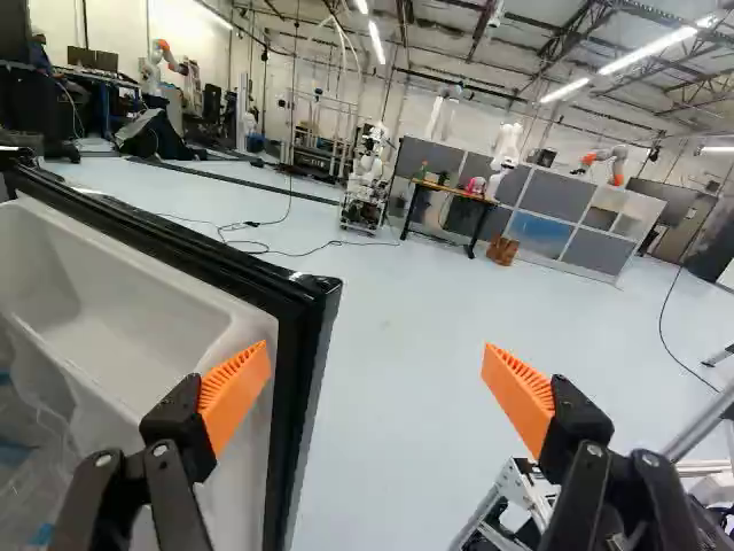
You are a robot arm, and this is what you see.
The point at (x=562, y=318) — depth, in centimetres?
Approx. 244.7 cm
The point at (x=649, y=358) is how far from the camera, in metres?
Approx. 2.127 m
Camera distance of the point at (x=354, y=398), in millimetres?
Approx. 1183 mm
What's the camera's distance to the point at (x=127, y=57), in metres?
Approx. 5.141 m
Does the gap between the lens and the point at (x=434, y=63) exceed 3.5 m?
Yes
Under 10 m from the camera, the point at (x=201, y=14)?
Yes
